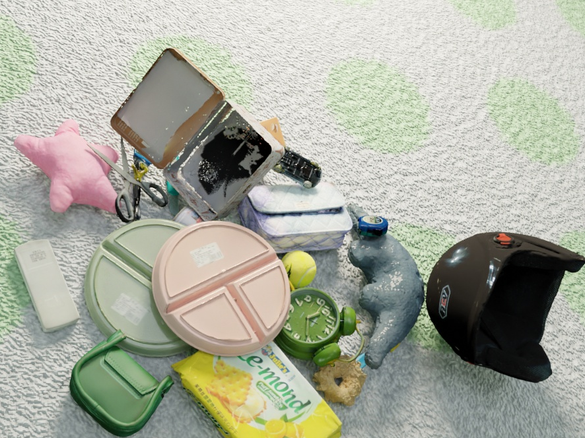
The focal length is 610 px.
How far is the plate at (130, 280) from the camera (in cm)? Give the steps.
Endpoints: (146, 218), (146, 356)
True size ≈ 22.0 cm
Apparent size = 356 − 218 = 138 px
Depth = focal length × true size / apparent size = 610 × 22.0 / 138 = 97.2 cm
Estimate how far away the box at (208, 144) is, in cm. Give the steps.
Endpoints: (141, 80), (250, 190)
True size ≈ 26.7 cm
Apparent size = √((250 − 141)² + (190 − 80)²) = 155 px
Depth = focal length × true size / apparent size = 610 × 26.7 / 155 = 105.1 cm
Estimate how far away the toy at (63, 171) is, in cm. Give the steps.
Endpoints: (21, 152), (117, 153)
True size ≈ 16.5 cm
Apparent size = √((117 − 21)² + (153 − 152)²) = 96 px
Depth = focal length × true size / apparent size = 610 × 16.5 / 96 = 104.8 cm
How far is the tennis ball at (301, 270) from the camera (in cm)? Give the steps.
Endpoints: (294, 250), (306, 286)
True size ≈ 6.6 cm
Apparent size = √((306 − 294)² + (286 − 250)²) = 38 px
Depth = focal length × true size / apparent size = 610 × 6.6 / 38 = 105.9 cm
